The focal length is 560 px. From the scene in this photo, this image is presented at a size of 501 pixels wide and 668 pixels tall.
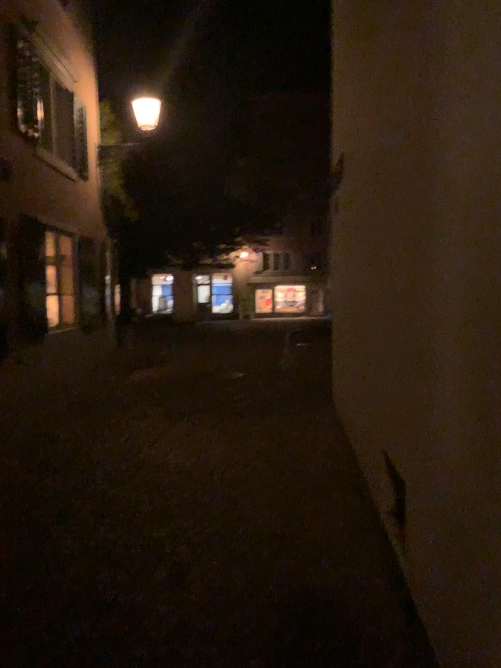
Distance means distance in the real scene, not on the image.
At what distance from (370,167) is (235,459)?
109 inches

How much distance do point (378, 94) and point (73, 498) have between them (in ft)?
10.9

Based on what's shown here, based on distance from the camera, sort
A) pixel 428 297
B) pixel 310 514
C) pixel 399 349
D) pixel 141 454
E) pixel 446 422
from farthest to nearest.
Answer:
pixel 141 454 → pixel 310 514 → pixel 399 349 → pixel 428 297 → pixel 446 422

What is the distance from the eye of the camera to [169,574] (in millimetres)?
2988

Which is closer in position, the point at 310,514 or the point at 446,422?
the point at 446,422

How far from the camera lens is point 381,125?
272 cm

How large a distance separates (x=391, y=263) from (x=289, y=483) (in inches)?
87.3

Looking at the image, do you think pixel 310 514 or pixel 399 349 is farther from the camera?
pixel 310 514

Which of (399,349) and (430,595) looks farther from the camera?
(399,349)

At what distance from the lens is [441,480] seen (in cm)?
182

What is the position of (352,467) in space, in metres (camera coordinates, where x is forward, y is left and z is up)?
(4.19, -0.77, -1.05)

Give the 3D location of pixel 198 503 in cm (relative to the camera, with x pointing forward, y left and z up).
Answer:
(388, 35, -123)

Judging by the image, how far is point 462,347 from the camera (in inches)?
66.5

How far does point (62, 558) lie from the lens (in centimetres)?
320

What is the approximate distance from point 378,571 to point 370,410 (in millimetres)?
838

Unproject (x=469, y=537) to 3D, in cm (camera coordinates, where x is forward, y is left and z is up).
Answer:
(160, -63, -60)

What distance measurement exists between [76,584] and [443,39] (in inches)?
116

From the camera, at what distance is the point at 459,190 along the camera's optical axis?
1.66 metres

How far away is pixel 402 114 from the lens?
90.0 inches

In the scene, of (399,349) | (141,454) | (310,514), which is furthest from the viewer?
(141,454)

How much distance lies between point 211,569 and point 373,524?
3.22ft

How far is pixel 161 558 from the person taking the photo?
3152mm

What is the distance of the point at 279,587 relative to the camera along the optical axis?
2809 millimetres
